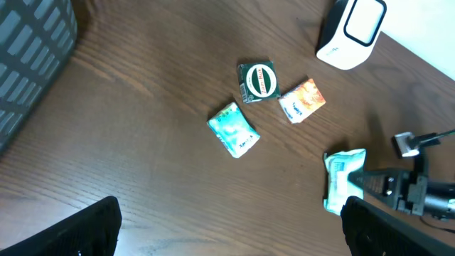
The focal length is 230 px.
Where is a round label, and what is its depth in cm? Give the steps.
Position in the image: (261, 77)
Edges: (249, 69), (272, 91)
Size in the image = √((272 − 249)² + (91 − 69)²) = 32 px
Physical size ≈ 5.4 cm
Depth = focal length × physical size ÷ size in the image = 230 × 5.4 ÷ 32 = 38.8 cm
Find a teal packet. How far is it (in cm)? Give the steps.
Position in the image: (231, 128)
Edges: (219, 111), (249, 148)
Size in the image = √((249 − 219)² + (148 − 111)²) = 48 px
Physical size ≈ 7.6 cm
Depth = focal length × physical size ÷ size in the image = 230 × 7.6 ÷ 48 = 36.4 cm
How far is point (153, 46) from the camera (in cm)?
36.4
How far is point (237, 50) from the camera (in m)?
0.412
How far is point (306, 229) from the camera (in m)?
0.426
